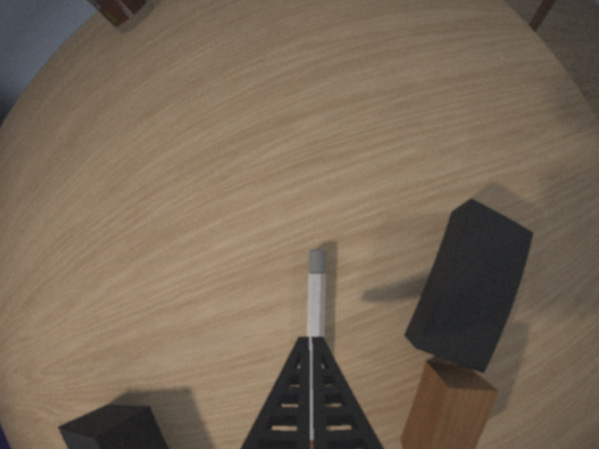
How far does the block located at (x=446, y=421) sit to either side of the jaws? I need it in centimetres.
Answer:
It comes to 5.4 cm right.
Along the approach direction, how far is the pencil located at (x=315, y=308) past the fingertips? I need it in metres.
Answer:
0.022 m or so.
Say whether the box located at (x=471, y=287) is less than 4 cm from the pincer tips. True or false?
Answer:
False.
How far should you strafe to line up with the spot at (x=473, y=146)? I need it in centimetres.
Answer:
9.2 cm right to line up with the spot at (x=473, y=146).
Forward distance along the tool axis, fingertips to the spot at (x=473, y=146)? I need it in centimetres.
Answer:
4.7 cm forward.
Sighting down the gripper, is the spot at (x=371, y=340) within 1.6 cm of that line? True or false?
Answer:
False.
